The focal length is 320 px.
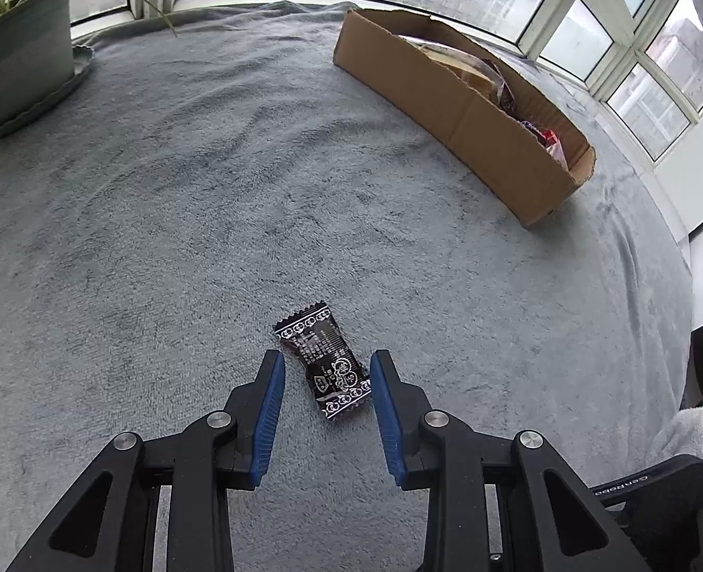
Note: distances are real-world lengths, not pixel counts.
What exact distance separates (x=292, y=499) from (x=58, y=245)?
0.577 feet

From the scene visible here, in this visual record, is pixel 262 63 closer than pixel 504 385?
No

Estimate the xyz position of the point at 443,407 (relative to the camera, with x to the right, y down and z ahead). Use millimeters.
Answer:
(47, 61, 148)

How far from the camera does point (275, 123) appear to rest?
0.200 metres

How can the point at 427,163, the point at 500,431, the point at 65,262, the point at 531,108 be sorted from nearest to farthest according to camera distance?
the point at 65,262, the point at 500,431, the point at 427,163, the point at 531,108

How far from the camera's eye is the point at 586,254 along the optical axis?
0.835ft

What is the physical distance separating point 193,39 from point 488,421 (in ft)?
1.385

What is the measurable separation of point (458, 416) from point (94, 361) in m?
0.178

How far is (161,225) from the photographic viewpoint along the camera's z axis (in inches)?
5.66

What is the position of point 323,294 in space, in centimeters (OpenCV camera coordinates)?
(-1.4, 0.4, 15.5)

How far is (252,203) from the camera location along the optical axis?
0.544ft

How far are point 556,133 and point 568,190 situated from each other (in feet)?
0.542

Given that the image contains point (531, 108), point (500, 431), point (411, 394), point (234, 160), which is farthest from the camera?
point (531, 108)

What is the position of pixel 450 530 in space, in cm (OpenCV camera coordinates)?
(1.9, 4.4, 4.3)

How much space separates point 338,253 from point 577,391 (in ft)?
0.643

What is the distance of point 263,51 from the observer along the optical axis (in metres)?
0.248

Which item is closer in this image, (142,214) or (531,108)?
(142,214)

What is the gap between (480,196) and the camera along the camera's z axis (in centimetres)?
22.9

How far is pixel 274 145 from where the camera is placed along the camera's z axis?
0.189 meters

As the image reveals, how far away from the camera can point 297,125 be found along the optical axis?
0.204 meters

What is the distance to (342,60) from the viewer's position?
0.829ft

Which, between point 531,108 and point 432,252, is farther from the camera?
point 531,108

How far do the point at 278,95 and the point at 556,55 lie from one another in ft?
3.609
